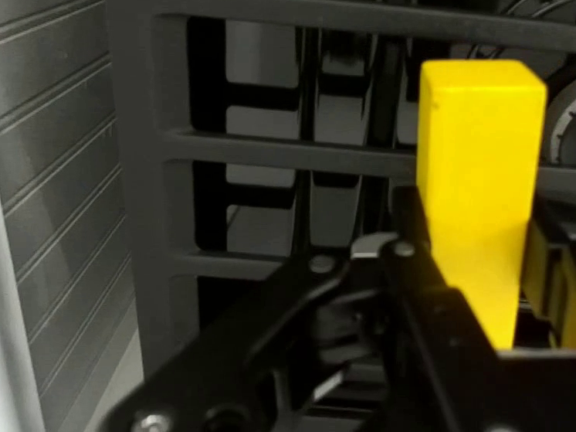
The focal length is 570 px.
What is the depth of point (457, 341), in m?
0.090
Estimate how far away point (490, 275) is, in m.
0.158
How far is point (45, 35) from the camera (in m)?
0.301
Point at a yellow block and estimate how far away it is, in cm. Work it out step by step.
Position in the image: (481, 107)
Opposite edges: (422, 200), (530, 205)
Apparent size = √((530 - 422)² + (205 - 200)²) = 108 px
Physical size ≈ 2.9 cm
Distance = focal length · physical size / apparent size = 570 · 2.9 / 108 = 15.3 cm
